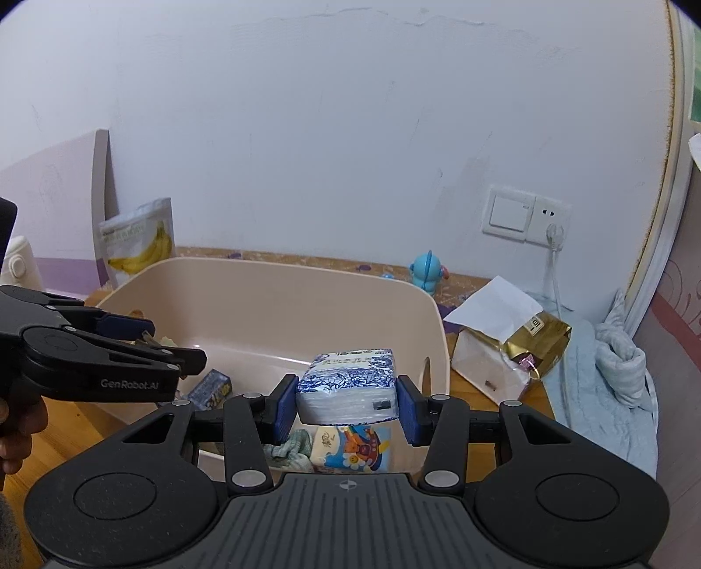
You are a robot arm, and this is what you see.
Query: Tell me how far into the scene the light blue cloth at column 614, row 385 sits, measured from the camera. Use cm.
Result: Looks like 39.7cm.
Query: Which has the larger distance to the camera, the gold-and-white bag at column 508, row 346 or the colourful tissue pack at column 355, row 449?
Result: It's the gold-and-white bag.
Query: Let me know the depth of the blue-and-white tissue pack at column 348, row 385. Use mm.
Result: Looks like 124mm.
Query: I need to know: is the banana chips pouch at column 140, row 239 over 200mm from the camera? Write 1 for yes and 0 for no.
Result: 1
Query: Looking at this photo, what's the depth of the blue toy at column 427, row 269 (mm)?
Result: Maybe 485mm.
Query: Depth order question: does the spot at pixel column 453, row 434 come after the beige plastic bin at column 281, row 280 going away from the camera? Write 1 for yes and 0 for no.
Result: 0
